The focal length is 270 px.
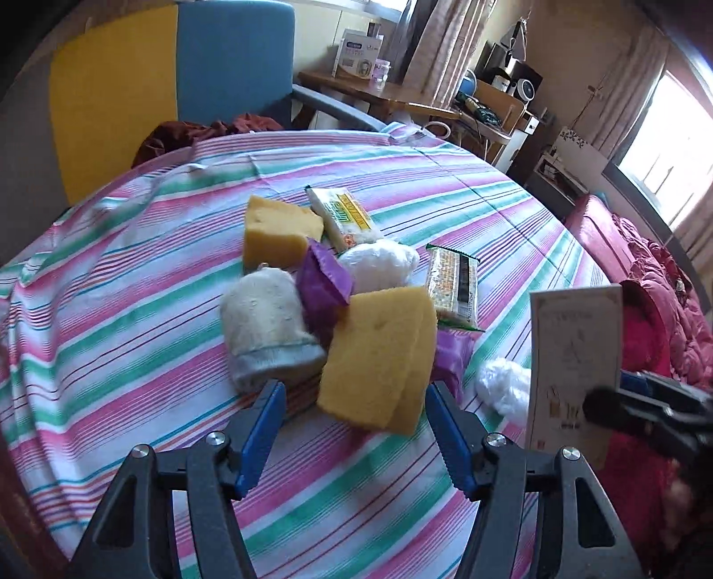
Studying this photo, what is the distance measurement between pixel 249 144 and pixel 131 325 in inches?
11.02

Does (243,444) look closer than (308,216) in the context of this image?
Yes

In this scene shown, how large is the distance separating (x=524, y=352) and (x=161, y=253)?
356mm

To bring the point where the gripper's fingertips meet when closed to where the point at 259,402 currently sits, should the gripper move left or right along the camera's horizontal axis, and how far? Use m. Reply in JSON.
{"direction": "left", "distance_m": 0.036}

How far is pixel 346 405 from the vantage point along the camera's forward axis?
0.123m

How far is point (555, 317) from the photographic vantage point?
104mm

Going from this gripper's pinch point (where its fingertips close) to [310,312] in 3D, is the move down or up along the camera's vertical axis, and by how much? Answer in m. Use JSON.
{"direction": "up", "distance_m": 0.034}

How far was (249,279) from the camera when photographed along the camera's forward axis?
16.0 centimetres

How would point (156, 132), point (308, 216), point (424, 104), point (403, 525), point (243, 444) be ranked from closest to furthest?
point (243, 444)
point (403, 525)
point (308, 216)
point (156, 132)
point (424, 104)

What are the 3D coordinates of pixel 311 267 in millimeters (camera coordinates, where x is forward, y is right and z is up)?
(167, -27, 28)

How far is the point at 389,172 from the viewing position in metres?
0.371

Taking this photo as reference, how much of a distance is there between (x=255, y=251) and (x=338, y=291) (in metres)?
0.092

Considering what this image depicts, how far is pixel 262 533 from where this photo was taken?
11.0 cm

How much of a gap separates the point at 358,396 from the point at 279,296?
0.077 metres

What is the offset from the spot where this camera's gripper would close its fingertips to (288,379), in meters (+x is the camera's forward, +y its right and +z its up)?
(0.021, -0.038, -0.004)

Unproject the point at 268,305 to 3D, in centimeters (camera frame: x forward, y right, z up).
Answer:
(15.3, -5.0, 0.4)

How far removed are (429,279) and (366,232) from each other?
2.87 inches

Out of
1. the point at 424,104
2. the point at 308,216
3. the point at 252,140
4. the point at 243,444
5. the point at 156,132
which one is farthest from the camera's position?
the point at 424,104

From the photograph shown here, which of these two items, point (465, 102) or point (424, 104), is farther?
point (465, 102)

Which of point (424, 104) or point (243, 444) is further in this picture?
point (424, 104)

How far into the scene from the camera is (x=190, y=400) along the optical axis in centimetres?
14.5

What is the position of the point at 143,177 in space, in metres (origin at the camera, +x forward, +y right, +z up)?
(0.233, -0.262, 0.167)

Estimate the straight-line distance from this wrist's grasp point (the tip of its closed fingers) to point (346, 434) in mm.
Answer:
51

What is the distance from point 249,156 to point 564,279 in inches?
19.50

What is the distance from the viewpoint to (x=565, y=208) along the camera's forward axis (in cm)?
174.0

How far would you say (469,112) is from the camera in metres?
1.223

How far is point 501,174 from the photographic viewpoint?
547 millimetres
